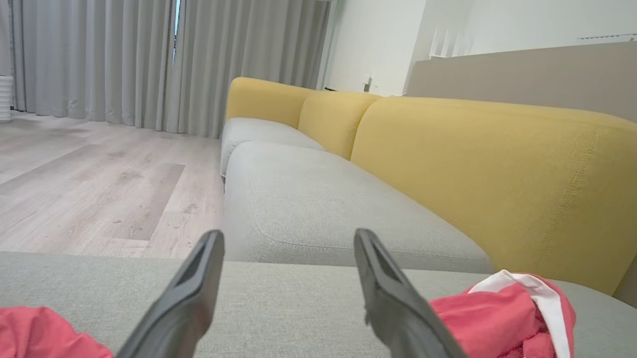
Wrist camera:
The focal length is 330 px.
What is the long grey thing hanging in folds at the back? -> a curtain
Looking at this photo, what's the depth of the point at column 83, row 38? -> approx. 2.97 m
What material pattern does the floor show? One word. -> woodgrain
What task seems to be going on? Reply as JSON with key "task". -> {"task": "picking up cloth items from a sofa"}
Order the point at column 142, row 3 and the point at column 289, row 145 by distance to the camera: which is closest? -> the point at column 289, row 145
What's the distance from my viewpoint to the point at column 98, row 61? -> approx. 3.05 m
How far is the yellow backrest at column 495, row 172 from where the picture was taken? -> approx. 0.86 m
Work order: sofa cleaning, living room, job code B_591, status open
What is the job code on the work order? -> B_591
